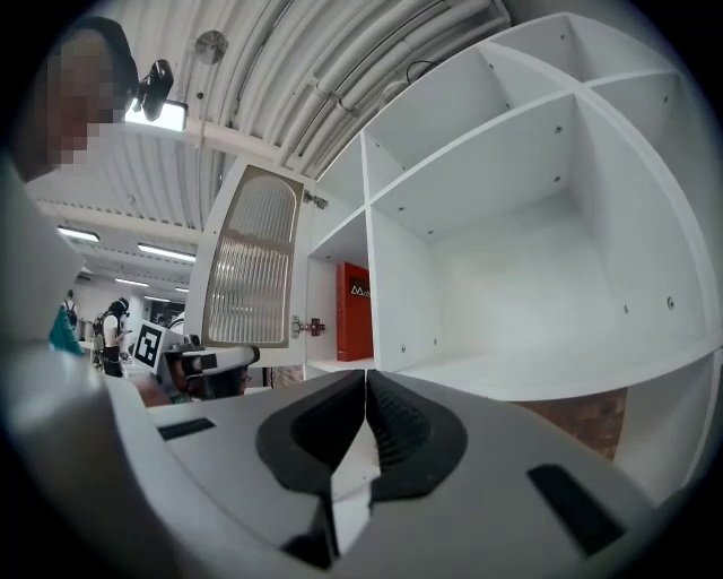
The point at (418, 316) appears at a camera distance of 0.338 metres.
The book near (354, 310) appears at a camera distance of 0.434 metres.
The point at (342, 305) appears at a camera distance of 0.421 metres.
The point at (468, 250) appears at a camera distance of 0.381 metres.
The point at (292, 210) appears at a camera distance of 0.505 metres.
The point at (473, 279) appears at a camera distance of 0.365 metres.
